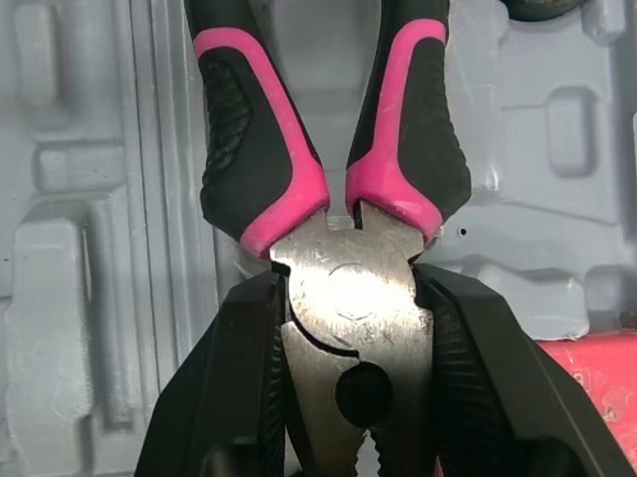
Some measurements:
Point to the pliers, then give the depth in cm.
(337,262), 9 cm
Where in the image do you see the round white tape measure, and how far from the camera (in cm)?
Not in this picture
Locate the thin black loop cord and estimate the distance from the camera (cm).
Not in view
